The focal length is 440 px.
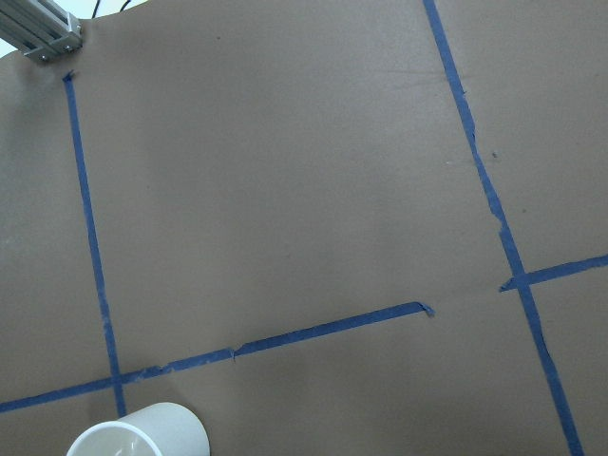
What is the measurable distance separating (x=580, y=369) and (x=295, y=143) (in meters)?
0.316

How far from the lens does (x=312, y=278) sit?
413mm

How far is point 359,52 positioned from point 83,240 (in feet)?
1.143

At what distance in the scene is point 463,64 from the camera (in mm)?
412

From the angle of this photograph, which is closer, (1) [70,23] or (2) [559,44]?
(2) [559,44]

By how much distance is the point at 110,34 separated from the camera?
50.1cm

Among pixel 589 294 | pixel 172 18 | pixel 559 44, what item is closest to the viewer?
pixel 589 294

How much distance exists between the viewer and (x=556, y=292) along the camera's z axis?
1.209 ft

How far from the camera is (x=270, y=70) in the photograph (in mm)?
452

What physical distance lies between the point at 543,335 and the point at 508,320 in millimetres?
29

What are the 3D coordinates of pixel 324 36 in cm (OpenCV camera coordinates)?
(1.9, -19.3, 44.5)

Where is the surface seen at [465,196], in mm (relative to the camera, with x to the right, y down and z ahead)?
(143, -27, 394)

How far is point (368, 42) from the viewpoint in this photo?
17.10 inches

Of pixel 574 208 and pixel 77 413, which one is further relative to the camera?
pixel 77 413

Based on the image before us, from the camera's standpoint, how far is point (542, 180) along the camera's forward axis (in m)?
0.383

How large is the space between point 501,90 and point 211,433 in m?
0.416

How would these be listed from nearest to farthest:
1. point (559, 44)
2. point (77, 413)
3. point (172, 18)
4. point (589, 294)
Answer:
point (589, 294)
point (559, 44)
point (77, 413)
point (172, 18)

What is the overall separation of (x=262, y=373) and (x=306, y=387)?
0.043m

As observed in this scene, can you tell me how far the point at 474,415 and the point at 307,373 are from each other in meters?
0.146

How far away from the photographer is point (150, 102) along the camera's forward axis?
1.565 ft

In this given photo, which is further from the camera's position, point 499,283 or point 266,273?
point 266,273

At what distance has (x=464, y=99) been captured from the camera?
1.335 ft

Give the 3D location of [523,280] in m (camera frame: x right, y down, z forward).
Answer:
(0.187, 0.046, 0.375)
